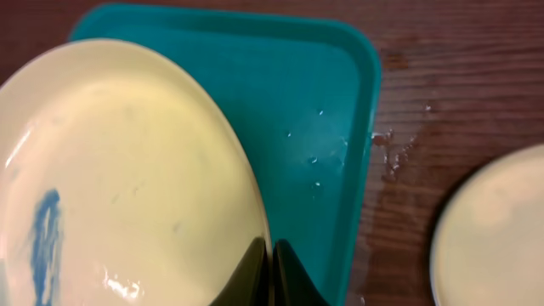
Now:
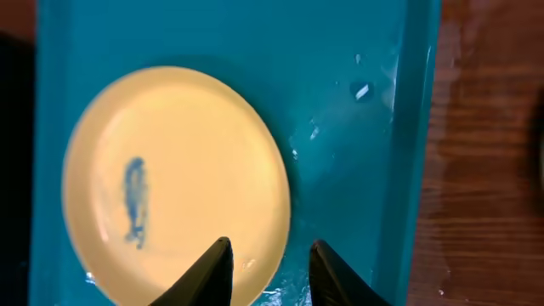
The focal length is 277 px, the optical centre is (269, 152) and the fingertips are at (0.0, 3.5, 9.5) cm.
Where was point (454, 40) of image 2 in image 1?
[382, 161]
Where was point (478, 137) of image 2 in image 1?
[394, 234]
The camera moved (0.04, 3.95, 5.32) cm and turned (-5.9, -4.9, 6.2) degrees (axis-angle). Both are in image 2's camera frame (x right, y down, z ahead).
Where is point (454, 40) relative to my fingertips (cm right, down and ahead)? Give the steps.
Match in image 1: (382, 161)
Lens distortion: small
Without the rotation = (382, 161) rotated by (5.9, 4.9, -6.2) degrees = (410, 118)
Shift in y = 118 − 40 = 78 px
Pixels from centre = 118 − 152 = -34 px
Depth = (focal length × move down − pixels from centre × move ahead) / shift = (277 × 3.95 − (-34) × 5.32) / 78 = (1094.15 − (-180.88)) / 78 = 1275.03 / 78 = 16.3 cm
Right of the camera ≈ 11.0 cm
Down from the camera ≈ -6.7 cm
From the fingertips = (right, down, depth) − fingertips = (11.0, -6.7, 16.3) − (0.0, 3.5, 9.5) = (11.0, -10.2, 6.8) cm
Between the fingers? no
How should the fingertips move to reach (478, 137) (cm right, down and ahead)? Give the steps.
Match in image 1: (394, 234)
Lens distortion: small
Without the rotation = (394, 234) rotated by (5.9, 4.9, -6.2) degrees = (427, 191)
Shift in y = 191 − 137 = 54 px
Pixels from centre = 191 − 152 = 39 px
Depth = (focal length × move down − pixels from centre × move ahead) / shift = (277 × 3.95 − 39 × 5.32) / 54 = (1094.15 − 207.48) / 54 = 886.67 / 54 = 16.4 cm
Right of the camera ≈ 12.6 cm
Down from the camera ≈ -0.9 cm
From the fingertips = (right, down, depth) − fingertips = (12.6, -0.9, 16.4) − (0.0, 3.5, 9.5) = (12.6, -4.4, 6.9) cm
Between the fingers? no
